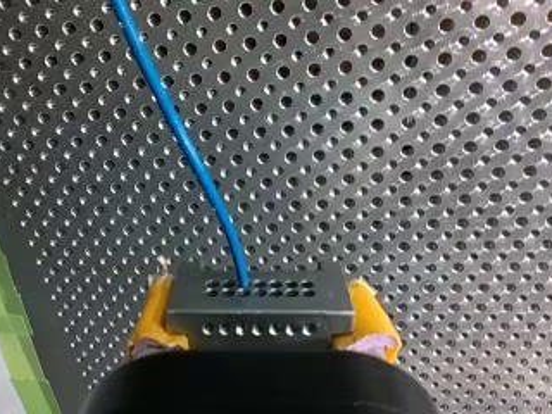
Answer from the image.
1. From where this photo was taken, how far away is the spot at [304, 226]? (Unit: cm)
Roughly 40.5 cm from the viewpoint.
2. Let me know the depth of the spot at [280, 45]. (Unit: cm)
The spot at [280, 45] sits about 34.1 cm away.
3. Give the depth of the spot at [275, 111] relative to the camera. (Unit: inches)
Looks like 14.2 in.
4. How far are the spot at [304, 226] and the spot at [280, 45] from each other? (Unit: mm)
Looks like 138 mm.
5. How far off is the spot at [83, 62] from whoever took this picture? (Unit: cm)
Somewhere near 35.7 cm.
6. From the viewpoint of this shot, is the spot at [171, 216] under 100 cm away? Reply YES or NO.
YES
